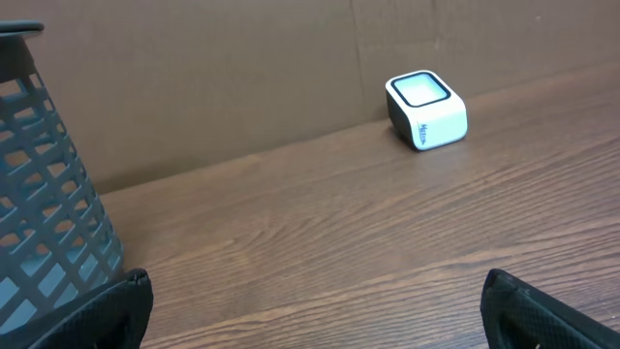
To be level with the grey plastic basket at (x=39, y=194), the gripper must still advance 14.9 centimetres.
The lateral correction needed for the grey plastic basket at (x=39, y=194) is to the left.
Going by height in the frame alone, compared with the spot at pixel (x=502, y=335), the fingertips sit higher.
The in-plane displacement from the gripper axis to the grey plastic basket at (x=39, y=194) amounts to 22.1 centimetres to the left and 5.3 centimetres down.
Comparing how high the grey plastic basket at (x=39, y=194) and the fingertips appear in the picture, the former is higher.
